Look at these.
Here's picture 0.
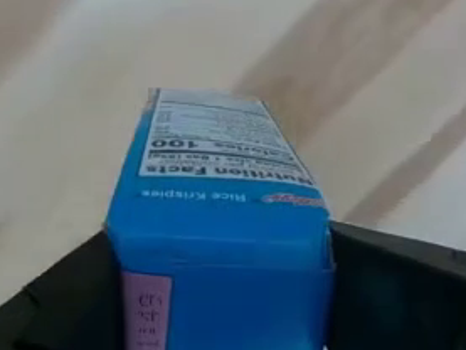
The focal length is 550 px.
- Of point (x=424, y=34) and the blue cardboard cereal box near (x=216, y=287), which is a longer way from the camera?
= point (x=424, y=34)
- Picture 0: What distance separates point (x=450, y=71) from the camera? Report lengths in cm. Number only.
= 28.7
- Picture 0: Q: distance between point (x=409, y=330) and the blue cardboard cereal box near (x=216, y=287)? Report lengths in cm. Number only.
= 3.1
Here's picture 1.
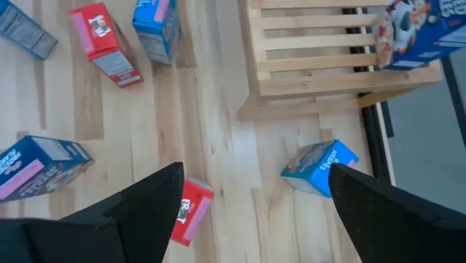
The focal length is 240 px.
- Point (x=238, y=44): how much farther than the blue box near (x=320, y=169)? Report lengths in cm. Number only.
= 13.3
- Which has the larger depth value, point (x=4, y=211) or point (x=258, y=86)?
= point (x=4, y=211)
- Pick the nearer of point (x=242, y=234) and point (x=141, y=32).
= point (x=141, y=32)
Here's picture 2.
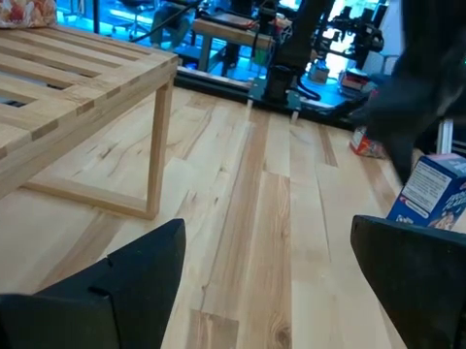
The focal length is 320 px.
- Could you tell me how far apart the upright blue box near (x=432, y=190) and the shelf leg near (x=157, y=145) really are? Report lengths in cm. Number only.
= 28.4
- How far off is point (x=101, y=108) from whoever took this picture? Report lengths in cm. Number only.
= 16.3
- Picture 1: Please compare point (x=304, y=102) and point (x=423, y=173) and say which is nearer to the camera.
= point (x=304, y=102)
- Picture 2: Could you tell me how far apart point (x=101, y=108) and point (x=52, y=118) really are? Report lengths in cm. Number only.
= 3.7
